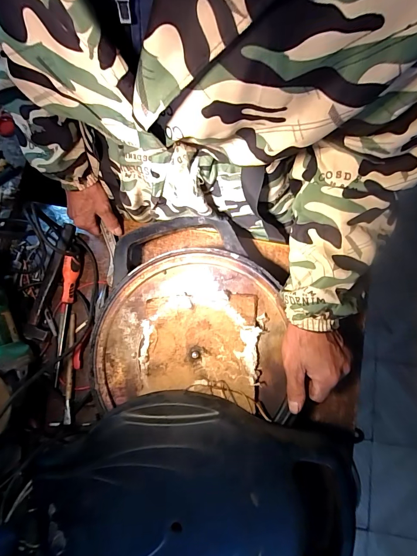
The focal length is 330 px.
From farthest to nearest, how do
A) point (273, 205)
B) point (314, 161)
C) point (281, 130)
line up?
point (273, 205) → point (314, 161) → point (281, 130)

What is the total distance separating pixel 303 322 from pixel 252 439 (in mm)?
155

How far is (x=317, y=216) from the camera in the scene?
0.377 metres

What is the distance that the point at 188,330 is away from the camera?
0.469 metres

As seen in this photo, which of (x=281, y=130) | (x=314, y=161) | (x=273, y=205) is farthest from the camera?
(x=273, y=205)

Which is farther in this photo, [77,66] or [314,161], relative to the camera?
[314,161]

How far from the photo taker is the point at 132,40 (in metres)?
0.228

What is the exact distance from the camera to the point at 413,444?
1.142 m

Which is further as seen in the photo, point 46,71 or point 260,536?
point 260,536

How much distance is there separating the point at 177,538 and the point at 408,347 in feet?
3.851

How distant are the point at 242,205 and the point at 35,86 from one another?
0.285 metres

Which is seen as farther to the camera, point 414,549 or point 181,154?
point 414,549

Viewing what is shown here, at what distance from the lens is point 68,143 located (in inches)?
18.48

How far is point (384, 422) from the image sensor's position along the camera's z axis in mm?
1201

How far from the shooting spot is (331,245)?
38.7cm

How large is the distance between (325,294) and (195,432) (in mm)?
227

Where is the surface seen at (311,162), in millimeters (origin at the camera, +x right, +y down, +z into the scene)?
(117, -132, 374)

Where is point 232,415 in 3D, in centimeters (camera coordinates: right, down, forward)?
(3.0, 17.2, 40.7)

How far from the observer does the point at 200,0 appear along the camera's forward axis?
18.3 cm

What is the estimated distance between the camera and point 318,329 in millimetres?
415

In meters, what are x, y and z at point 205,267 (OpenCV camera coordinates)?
(-0.004, -0.016, 0.497)

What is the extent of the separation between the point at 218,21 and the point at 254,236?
1.379 ft

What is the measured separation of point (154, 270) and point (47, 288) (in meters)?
0.213
